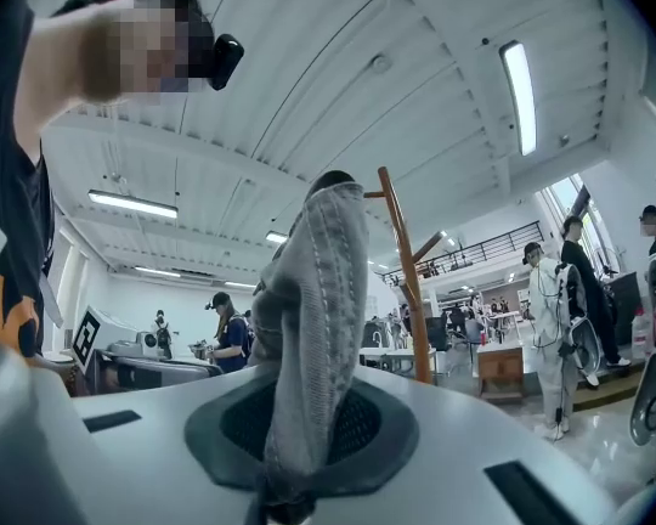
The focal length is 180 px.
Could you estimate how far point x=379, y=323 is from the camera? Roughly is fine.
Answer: Roughly 3.5 meters
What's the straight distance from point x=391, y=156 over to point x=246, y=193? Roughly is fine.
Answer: Roughly 1.8 meters
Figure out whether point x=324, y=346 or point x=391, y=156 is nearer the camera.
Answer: Point x=324, y=346
